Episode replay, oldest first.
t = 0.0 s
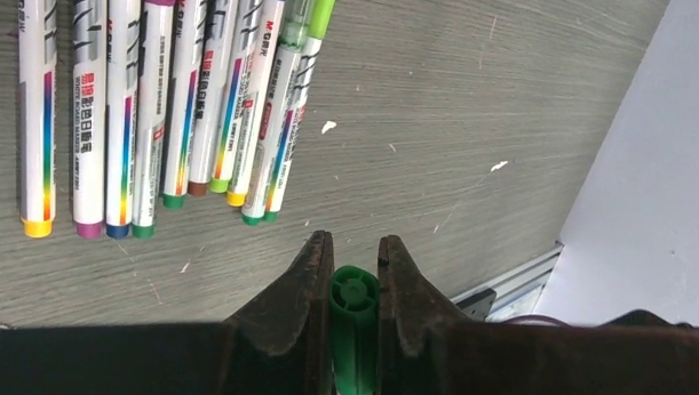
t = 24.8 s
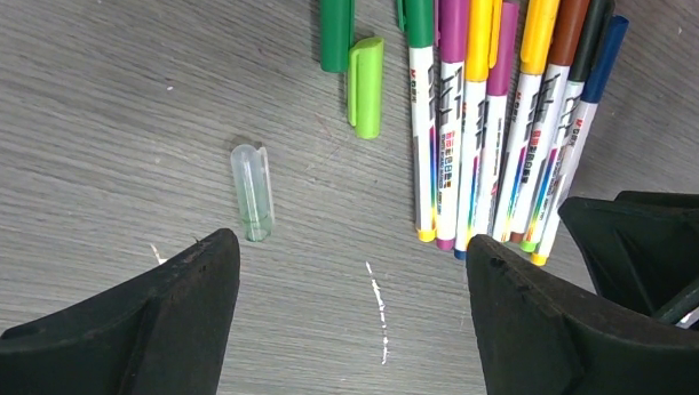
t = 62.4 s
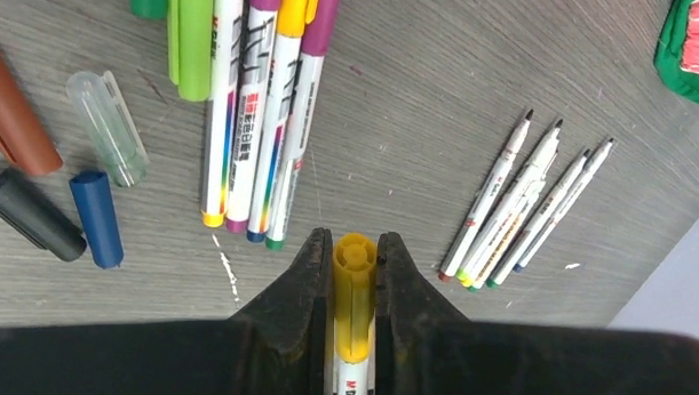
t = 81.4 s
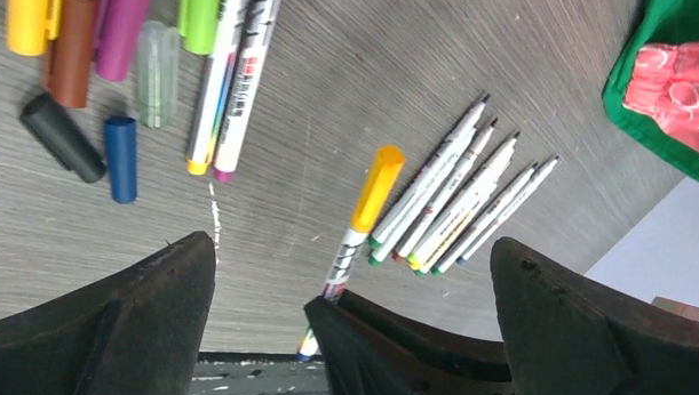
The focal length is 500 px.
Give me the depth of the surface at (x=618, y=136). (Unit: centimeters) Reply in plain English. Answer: The range from the camera to the surface at (x=618, y=136) is 48.9 cm.
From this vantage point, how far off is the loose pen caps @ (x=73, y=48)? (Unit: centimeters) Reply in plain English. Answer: The depth of the loose pen caps @ (x=73, y=48) is 16.9 cm.
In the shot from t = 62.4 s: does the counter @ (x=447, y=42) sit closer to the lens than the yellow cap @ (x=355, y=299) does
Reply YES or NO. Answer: NO
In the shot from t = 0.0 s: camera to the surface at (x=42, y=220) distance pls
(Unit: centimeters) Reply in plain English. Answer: Looking through the camera, the surface at (x=42, y=220) is about 18.1 cm away.
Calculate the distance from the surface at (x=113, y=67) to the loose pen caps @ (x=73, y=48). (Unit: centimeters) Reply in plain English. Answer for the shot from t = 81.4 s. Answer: As the crow flies, the surface at (x=113, y=67) to the loose pen caps @ (x=73, y=48) is 1.4 cm.
